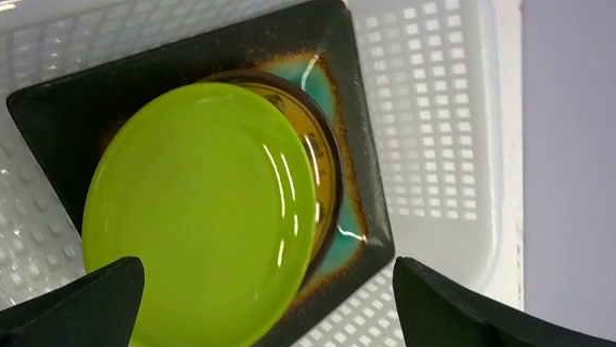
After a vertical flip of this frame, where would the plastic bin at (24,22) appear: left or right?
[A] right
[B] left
[B] left

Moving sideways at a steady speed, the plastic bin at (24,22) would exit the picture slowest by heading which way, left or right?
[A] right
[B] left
[A] right

